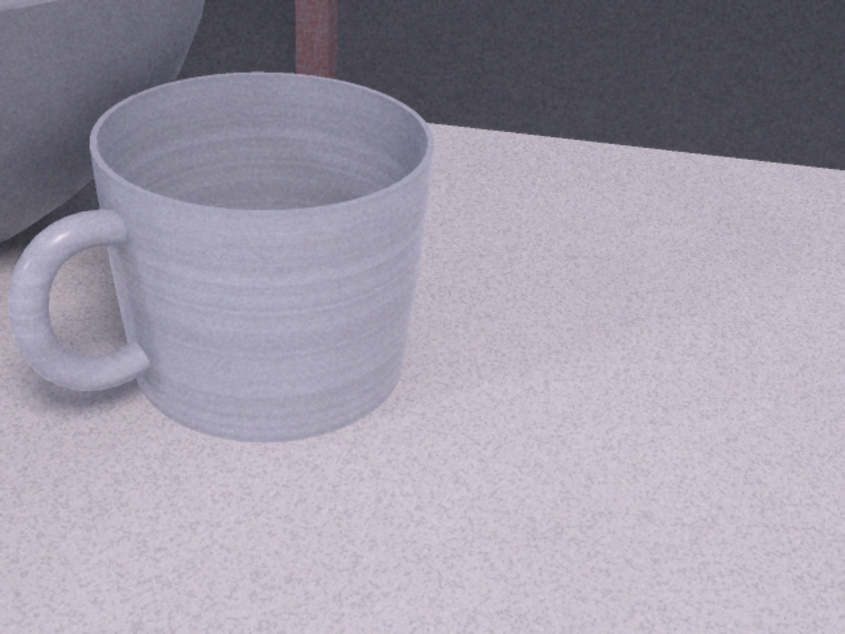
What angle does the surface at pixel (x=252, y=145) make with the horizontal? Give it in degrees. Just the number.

87

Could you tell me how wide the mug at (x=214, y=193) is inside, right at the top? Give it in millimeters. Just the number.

94

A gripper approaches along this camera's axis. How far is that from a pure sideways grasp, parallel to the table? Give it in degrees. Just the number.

34

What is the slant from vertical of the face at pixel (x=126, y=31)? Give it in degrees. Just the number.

7

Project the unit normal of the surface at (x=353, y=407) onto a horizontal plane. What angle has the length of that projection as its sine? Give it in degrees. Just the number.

85

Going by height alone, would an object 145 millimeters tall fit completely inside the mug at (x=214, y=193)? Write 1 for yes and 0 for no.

0

